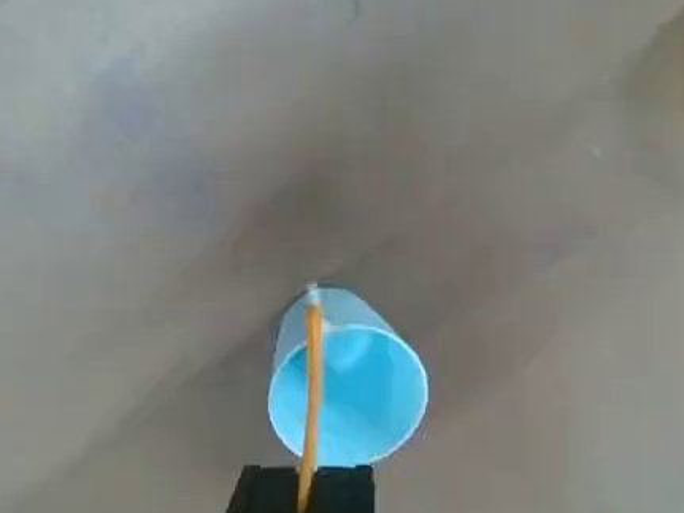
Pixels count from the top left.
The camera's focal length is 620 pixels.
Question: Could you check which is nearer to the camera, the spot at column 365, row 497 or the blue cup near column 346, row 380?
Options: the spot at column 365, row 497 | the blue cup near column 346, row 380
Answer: the spot at column 365, row 497

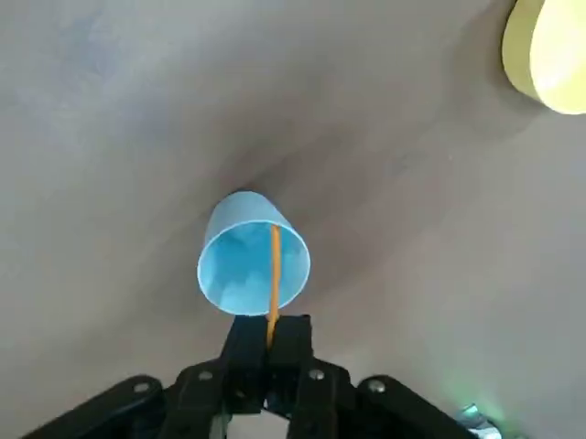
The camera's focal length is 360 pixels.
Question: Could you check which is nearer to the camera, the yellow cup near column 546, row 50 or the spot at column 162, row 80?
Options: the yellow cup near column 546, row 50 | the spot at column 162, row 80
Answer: the spot at column 162, row 80

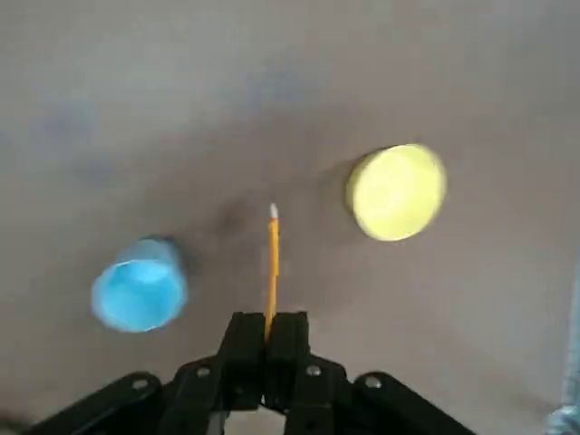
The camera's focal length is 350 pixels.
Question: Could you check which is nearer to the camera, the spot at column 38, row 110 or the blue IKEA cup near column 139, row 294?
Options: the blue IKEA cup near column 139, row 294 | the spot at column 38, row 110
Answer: the spot at column 38, row 110

